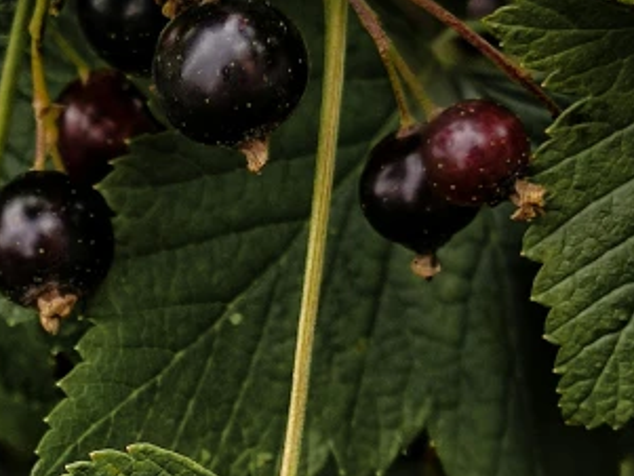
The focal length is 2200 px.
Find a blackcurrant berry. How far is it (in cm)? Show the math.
Location: (230, 70)
Edge pixels: (163, 104), (300, 36)
Span in the image = sqrt((300 - 163)^2 + (104 - 36)^2) = 153 px
Physical span ≈ 1.1 cm
Depth = focal length * physical span / span in the image = 2200 * 1.1 / 153 = 15.8 cm
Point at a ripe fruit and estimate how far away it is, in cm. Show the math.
Location: (45, 243)
Edge pixels: (34, 171), (55, 331)
Span in the image = sqrt((55 - 34)^2 + (331 - 171)^2) = 161 px
Physical span ≈ 1.3 cm
Depth = focal length * physical span / span in the image = 2200 * 1.3 / 161 = 17.8 cm
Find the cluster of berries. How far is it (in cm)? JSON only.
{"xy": [215, 66], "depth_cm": 16.2}
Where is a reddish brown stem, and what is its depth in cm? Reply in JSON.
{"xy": [453, 26], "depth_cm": 17.2}
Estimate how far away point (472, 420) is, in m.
0.203
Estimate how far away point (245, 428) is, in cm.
19.4
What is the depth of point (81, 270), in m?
0.179
